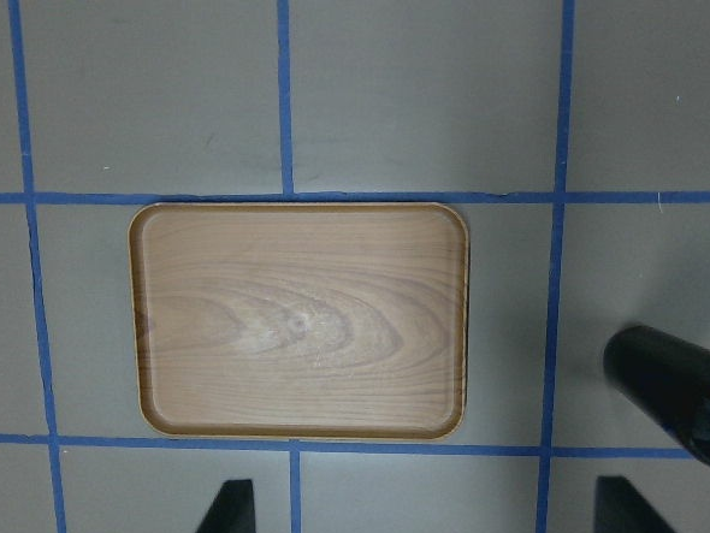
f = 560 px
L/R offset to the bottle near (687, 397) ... Right 19.6 cm
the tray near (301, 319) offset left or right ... Left 8.4 cm
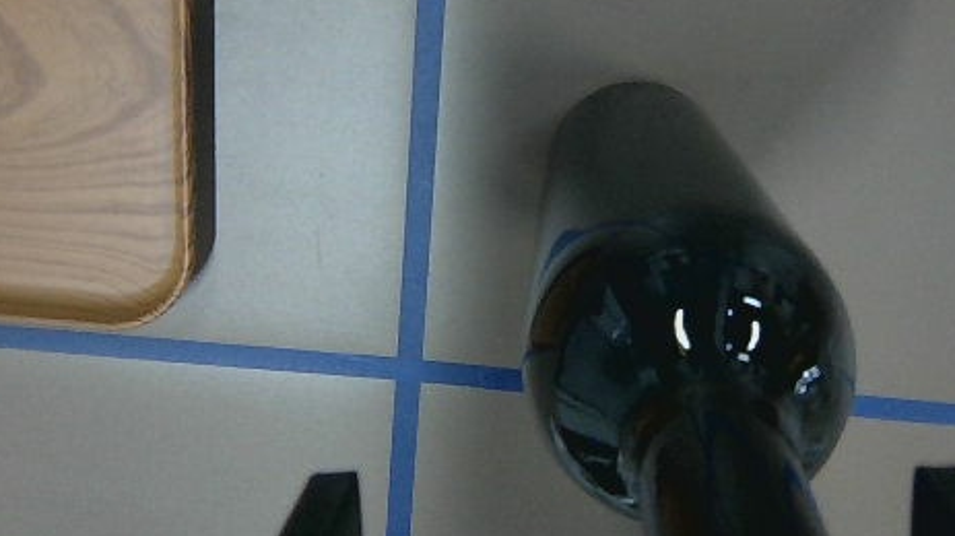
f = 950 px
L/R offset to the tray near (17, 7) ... Left 20.4 cm
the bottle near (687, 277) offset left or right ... Right 1.4 cm
